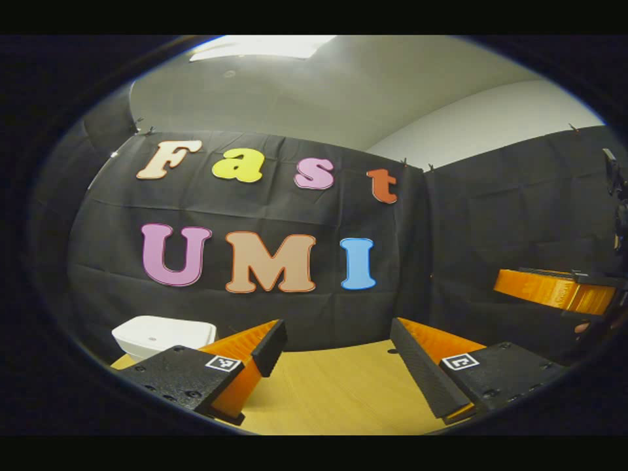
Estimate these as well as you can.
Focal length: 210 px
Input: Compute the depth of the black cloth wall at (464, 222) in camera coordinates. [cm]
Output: 74.7 cm
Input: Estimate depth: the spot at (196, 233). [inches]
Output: 28.2 in
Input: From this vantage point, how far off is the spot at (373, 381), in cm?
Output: 49.4 cm
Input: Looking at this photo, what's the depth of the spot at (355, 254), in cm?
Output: 84.6 cm
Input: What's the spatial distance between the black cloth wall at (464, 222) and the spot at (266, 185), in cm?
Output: 90.9 cm
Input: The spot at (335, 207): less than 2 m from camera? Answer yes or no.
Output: yes
